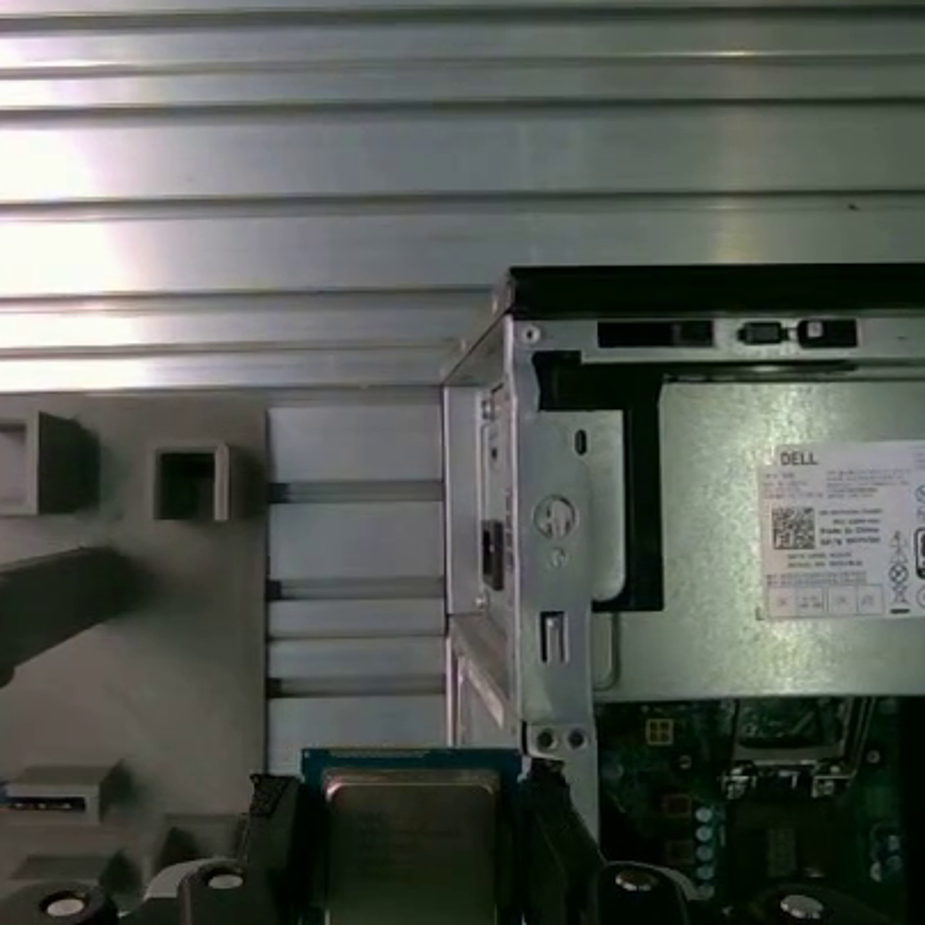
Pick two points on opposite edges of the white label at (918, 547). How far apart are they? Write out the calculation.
Actual size ≈ 4.1 cm
Opposite edges: (917, 443), (920, 614)
Apparent size = √((920 - 917)² + (614 - 443)²) = 171 px
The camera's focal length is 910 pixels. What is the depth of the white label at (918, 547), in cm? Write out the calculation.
Depth = focal length × actual size / apparent size = 910 × 4.1 / 171 = 21.8 cm
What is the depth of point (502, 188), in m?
0.377
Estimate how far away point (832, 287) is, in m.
0.206
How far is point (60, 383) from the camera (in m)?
0.377
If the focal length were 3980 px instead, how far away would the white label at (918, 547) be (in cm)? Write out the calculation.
Depth = focal length × actual size / apparent size = 3980 × 4.1 / 171 = 95.4 cm
